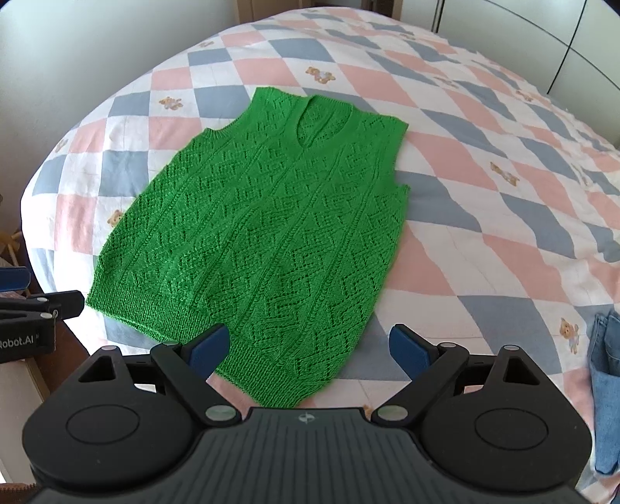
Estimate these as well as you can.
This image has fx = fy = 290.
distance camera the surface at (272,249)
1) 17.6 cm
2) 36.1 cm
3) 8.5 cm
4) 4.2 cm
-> 2) 36.1 cm
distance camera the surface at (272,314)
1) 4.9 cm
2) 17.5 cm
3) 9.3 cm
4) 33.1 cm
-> 4) 33.1 cm
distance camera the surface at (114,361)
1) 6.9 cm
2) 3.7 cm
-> 1) 6.9 cm
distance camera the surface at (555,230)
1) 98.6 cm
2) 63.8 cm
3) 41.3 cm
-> 3) 41.3 cm
